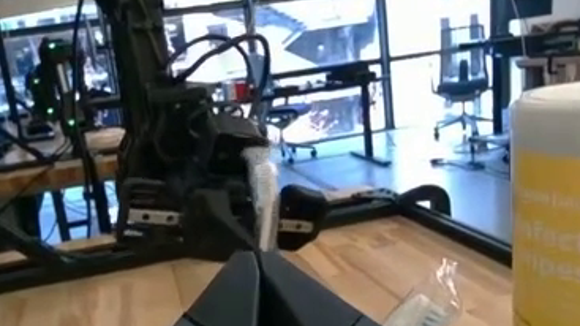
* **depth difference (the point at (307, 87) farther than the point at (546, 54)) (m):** 0.920
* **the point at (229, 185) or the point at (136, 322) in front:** point at (229, 185)
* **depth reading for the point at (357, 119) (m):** 4.877
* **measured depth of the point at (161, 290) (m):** 0.597
